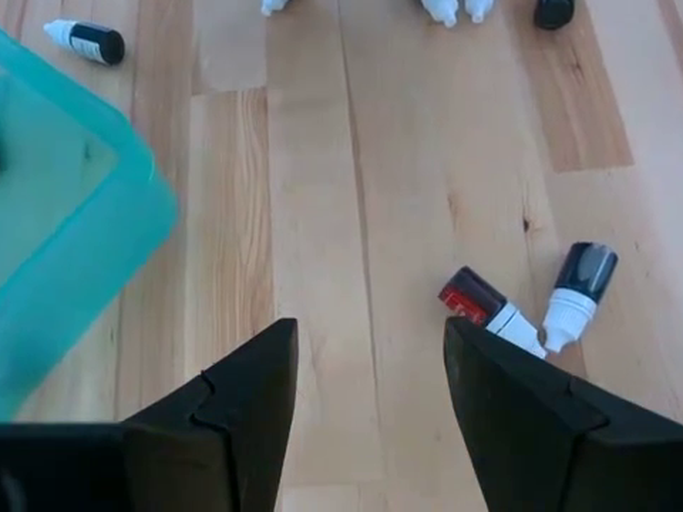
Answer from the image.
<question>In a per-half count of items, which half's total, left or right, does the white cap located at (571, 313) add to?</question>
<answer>right</answer>
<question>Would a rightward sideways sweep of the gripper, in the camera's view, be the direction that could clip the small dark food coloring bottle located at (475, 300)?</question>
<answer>yes</answer>
